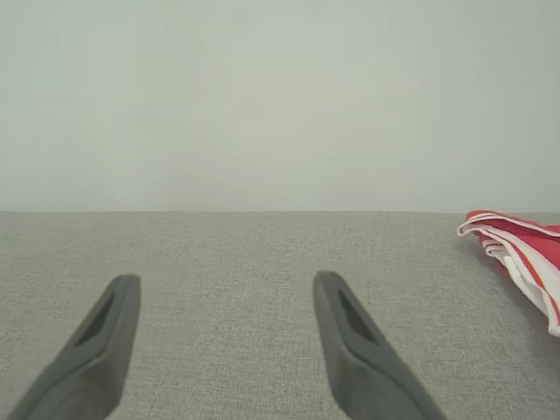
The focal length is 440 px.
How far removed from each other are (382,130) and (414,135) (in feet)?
0.127

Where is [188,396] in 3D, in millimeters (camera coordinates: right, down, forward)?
(-48, 98, 216)

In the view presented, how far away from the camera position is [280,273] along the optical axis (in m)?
0.322

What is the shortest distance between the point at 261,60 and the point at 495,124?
11.41 inches

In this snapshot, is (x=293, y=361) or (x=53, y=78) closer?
(x=293, y=361)

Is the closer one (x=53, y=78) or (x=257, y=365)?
(x=257, y=365)

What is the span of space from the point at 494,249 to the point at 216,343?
207 millimetres

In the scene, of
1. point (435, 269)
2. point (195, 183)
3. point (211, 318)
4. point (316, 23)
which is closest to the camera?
point (211, 318)

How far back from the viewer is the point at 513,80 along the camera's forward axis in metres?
0.534

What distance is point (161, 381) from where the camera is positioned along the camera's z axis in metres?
0.225

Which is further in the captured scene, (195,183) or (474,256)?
(195,183)

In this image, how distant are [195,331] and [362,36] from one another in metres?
0.415

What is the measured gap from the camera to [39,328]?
27.0cm

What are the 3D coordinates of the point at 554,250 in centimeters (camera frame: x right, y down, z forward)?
(17.9, 2.7, 29.7)

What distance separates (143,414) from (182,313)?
8.2 centimetres

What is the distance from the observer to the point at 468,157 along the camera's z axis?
0.568 m

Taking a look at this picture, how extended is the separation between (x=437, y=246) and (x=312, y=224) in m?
0.110

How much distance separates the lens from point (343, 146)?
58.3 centimetres

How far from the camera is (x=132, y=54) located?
1.890 feet

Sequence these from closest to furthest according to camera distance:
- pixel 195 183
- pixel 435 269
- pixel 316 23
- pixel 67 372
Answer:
pixel 67 372 → pixel 435 269 → pixel 316 23 → pixel 195 183

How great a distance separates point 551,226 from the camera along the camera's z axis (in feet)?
1.103

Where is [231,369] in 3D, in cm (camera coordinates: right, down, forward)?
(-2.7, 8.9, 23.1)

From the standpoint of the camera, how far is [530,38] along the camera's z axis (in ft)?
1.701
